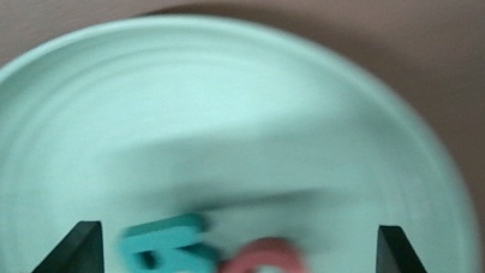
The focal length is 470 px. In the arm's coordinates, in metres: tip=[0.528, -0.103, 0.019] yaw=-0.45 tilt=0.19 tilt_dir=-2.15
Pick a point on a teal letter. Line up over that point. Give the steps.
Teal letter: at (167, 251)
Spot straight below the gripper: (245, 213)
Error right in the image ≈ -0.031 m
Error up in the image ≈ -0.013 m
Image right, in the arm's axes = (cos(yaw), sin(yaw)) = (cos(-0.45), sin(-0.45)) = (0.900, -0.435)
Image up, in the arm's axes = (-sin(yaw), cos(yaw)) = (0.435, 0.900)
Move = error right · image right + error up · image up = -0.031 · (0.900, -0.435) + (-0.013) · (0.435, 0.900) = (-0.034, 0.002) m
Goal = tip + move = (0.528, -0.103) + (-0.034, 0.002) = (0.494, -0.101) m
Distance to move = √((-0.034)² + 0.002²) = 0.034 m
Lined up already (within 0.02 m)? 0.034 ≥ 0.02, so no
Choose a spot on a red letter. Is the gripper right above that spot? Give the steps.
Red letter: at (264, 272)
Spot straight below the gripper: (245, 213)
Error right in the image ≈ 0.007 m
Error up in the image ≈ -0.026 m
Image right, in the arm's axes = (cos(yaw), sin(yaw)) = (cos(-0.45), sin(-0.45)) = (0.900, -0.435)
Image up, in the arm's axes = (-sin(yaw), cos(yaw)) = (0.435, 0.900)
Move = error right · image right + error up · image up = 0.007 · (0.900, -0.435) + (-0.026) · (0.435, 0.900) = (-0.005, -0.026) m
Goal = tip + move = (0.528, -0.103) + (-0.005, -0.026) = (0.523, -0.129) m
Distance to move = √((-0.005)² + (-0.026)²) = 0.026 m
Lined up (within 0.02 m)? 0.026 ≥ 0.02, so no
